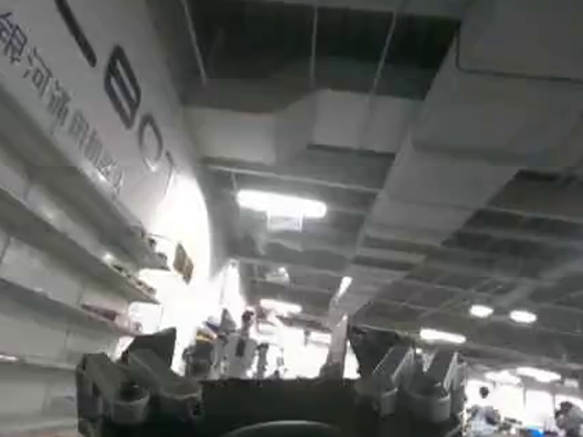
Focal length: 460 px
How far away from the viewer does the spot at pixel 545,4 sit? Approximately 2.41 m.
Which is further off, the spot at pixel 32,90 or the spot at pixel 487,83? The spot at pixel 487,83.
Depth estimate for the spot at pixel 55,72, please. Approximately 2.28 m.
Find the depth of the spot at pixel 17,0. Approximately 1.93 m.
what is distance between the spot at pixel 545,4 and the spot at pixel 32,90 Approximately 2.56 m.
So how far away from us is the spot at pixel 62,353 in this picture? Approximately 2.65 m.
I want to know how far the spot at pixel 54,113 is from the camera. Approximately 2.32 m.
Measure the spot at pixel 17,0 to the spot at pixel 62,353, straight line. Approximately 1.95 m.
